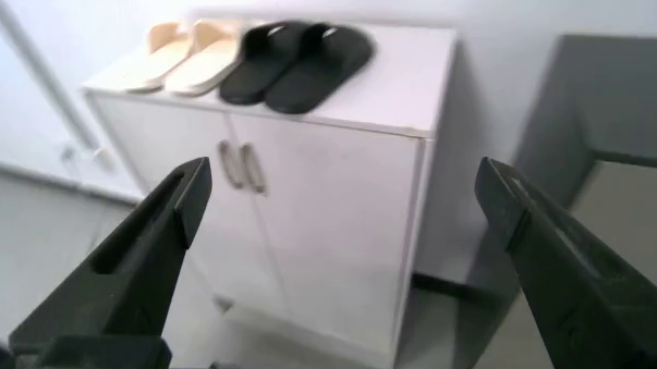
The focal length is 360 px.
Query: In this picture, how far from the camera is pixel (56,255), in m? No need to be exact. Answer in a sentence.
Result: The camera is 1.3 metres from pixel (56,255).
Query: How far is pixel (33,201) from me, looking through this camera, in m? No need to be exact. Answer in a sentence.
Result: I'd say 1.4 metres.
Query: Is it pixel (60,231) or pixel (335,341) that's closer to the camera? Answer in a sentence.
Result: It looks like pixel (335,341) is nearer.
